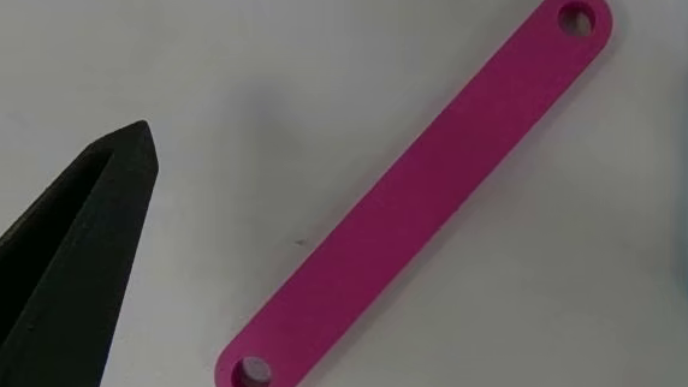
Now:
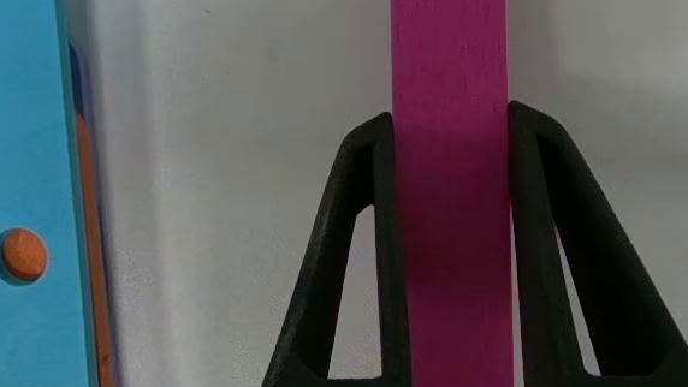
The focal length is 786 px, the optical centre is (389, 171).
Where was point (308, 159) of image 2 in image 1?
out of view
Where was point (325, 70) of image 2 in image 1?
out of view
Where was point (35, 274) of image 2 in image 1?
out of view
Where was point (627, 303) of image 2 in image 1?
on the gripper
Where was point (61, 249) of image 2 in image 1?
out of view
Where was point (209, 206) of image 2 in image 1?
out of view
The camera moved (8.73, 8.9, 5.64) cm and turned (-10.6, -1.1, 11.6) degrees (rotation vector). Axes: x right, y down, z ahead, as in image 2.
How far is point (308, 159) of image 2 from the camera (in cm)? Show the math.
Same point in image 1: out of view, so can't triangulate
Depth by eye ≈ 13.4 cm
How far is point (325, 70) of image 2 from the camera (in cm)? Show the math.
Same point in image 1: out of view, so can't triangulate
Depth by eye ≈ 13.2 cm
